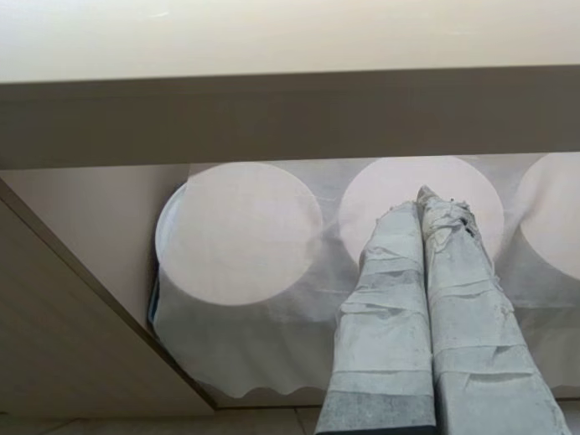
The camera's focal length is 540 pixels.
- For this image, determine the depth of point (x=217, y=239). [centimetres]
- The depth is 81.7 cm.
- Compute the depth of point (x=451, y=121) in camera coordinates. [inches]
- It's roughly 15.9 in from the lens.
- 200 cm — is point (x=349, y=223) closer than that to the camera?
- Yes
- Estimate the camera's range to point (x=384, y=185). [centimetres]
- That's 82.1 cm.
